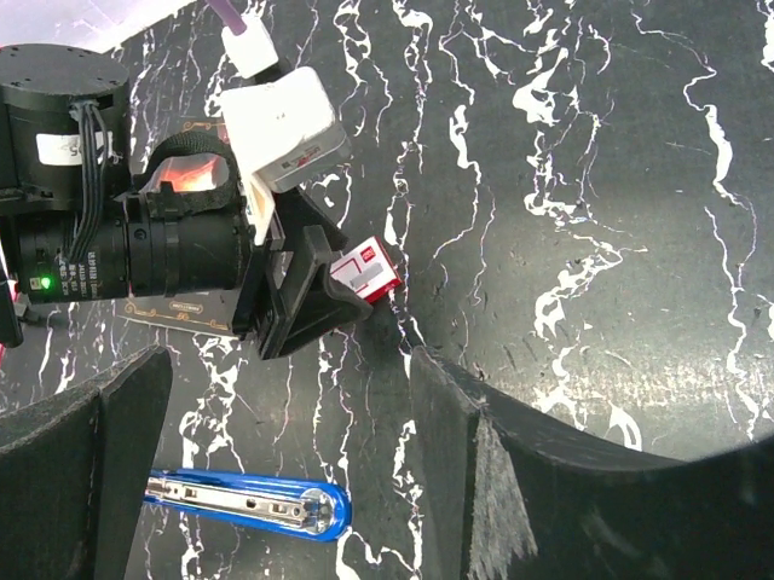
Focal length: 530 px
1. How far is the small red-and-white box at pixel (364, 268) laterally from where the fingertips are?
Right: 4.6 centimetres
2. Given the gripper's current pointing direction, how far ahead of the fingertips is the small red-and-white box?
17.2 centimetres
